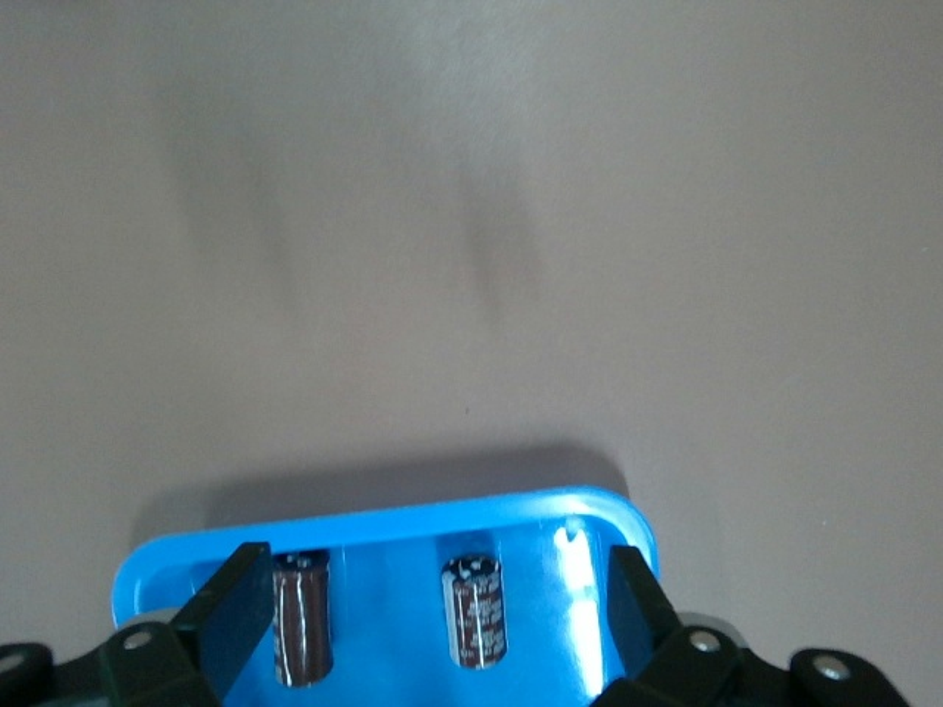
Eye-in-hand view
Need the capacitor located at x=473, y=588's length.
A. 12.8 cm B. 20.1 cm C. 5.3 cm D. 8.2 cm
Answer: C. 5.3 cm
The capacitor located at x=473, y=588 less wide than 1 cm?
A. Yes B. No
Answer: B. No
